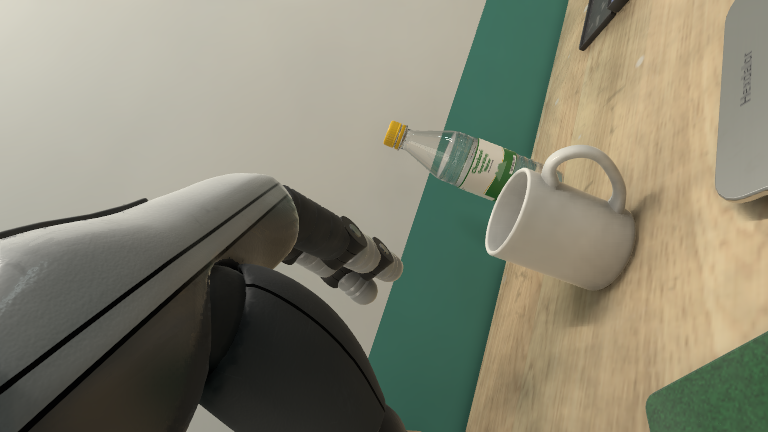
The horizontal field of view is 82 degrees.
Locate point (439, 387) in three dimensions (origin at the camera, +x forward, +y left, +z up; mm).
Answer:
(552, -69, -214)

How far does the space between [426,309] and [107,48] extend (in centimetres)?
57.4

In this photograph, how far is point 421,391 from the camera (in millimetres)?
547

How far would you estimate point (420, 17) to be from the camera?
2.401 feet

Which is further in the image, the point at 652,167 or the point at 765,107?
the point at 652,167

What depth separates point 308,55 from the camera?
67.4cm

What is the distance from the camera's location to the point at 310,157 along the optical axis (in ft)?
2.04

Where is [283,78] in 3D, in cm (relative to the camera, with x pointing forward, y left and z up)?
(65.4, 14.9, 20.4)

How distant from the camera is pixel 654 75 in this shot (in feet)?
1.35

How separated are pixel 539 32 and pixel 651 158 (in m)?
0.48

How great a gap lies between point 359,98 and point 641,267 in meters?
0.46

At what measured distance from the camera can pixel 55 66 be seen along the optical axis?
60.4cm

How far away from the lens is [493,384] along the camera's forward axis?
0.51m

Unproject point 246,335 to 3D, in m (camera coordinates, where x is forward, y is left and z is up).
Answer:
(0.079, 0.024, -0.021)

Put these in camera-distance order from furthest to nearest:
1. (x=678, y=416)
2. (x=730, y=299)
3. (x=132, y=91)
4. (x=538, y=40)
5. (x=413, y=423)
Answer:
(x=538, y=40), (x=132, y=91), (x=413, y=423), (x=730, y=299), (x=678, y=416)

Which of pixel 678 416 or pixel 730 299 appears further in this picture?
pixel 730 299

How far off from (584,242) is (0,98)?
718 mm

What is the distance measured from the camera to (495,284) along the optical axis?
606 millimetres

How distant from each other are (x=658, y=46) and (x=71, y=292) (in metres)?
0.51

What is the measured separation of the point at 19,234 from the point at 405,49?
69.9 centimetres

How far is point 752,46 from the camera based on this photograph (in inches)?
10.82

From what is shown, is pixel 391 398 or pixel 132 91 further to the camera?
pixel 132 91

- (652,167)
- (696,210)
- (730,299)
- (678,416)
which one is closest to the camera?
(678,416)
